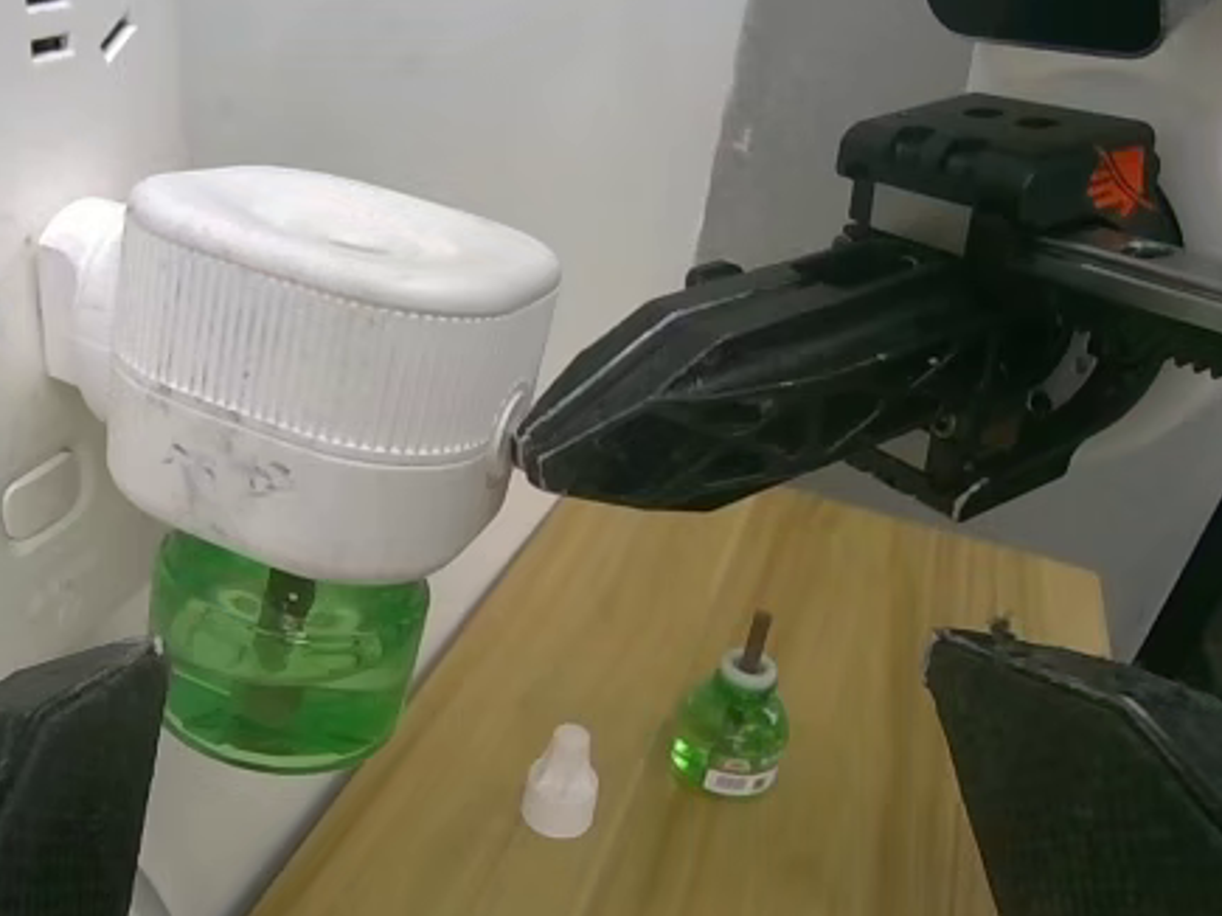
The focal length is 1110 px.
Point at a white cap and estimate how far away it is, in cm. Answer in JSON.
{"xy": [560, 782], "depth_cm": 39.7}
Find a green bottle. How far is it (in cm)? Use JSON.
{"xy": [290, 670], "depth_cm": 16.1}
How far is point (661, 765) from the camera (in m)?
0.44
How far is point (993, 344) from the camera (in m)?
0.17
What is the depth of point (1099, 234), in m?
0.16
